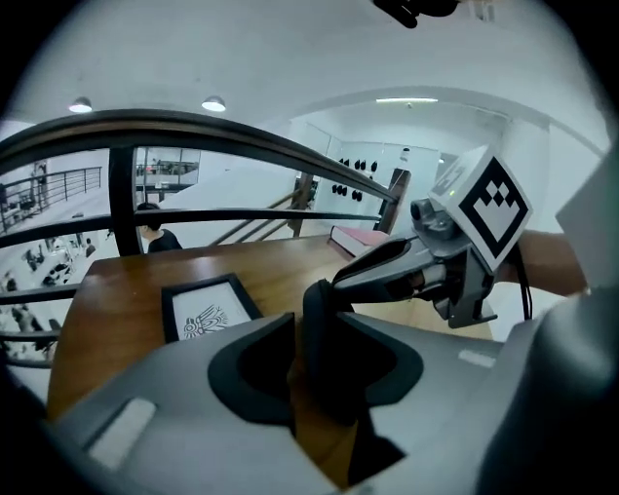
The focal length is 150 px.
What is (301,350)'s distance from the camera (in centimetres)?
15.0

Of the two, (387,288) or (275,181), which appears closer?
(387,288)

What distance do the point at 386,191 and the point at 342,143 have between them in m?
3.553

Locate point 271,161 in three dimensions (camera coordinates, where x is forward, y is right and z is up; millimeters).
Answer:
(367, -107, 240)

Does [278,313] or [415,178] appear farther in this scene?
[415,178]

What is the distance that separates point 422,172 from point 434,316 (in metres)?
3.279

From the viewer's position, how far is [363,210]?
3481 mm

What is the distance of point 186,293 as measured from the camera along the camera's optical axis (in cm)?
16.0

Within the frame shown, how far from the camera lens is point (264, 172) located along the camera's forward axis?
1774 millimetres

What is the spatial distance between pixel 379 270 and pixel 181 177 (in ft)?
17.800

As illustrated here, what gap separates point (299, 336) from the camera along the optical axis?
0.541 feet

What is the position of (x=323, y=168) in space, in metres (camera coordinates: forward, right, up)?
(0.482, 0.048, 0.284)

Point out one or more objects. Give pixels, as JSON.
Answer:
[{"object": "glasses case", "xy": [325, 330]}]

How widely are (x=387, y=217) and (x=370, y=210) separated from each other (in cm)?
236.5

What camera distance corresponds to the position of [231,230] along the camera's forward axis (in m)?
1.727

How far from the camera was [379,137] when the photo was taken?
2.720 m

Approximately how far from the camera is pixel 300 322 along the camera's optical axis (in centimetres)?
18.6

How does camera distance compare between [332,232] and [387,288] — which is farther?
[332,232]
